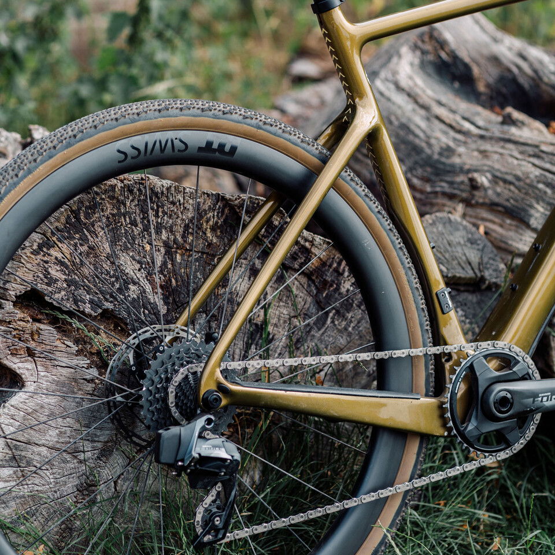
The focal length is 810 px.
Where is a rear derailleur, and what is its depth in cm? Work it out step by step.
Location: (203, 472)
Opposite edges: (187, 424), (224, 537)
Apparent size = sqrt((224 - 187)^2 + (537 - 424)^2) = 119 px
Physical size: about 18.0 cm
Distance = focal length * physical size / apparent size = 810 * 18.0 / 119 = 122.5 cm
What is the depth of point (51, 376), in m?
1.394
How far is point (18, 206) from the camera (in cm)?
116.8
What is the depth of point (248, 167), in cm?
127.6
